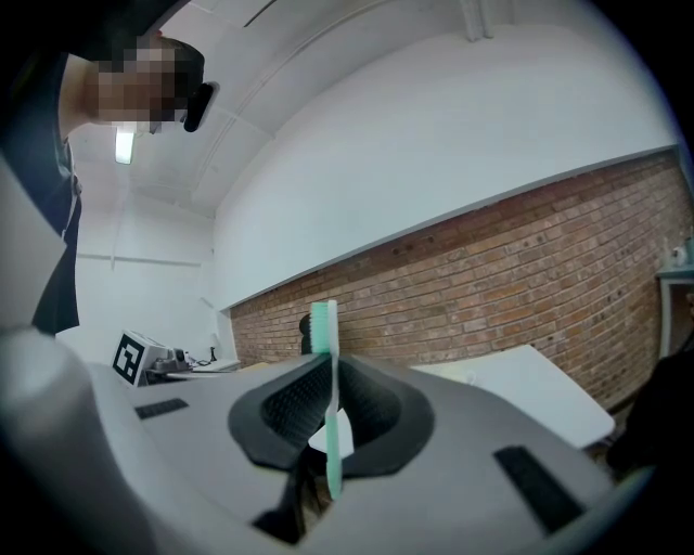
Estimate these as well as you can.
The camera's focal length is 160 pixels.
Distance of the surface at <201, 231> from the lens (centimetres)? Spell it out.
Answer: One hundred ninety-two centimetres
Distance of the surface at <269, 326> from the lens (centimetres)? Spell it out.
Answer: One hundred forty-three centimetres
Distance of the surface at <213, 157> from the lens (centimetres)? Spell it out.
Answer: One hundred twenty-seven centimetres
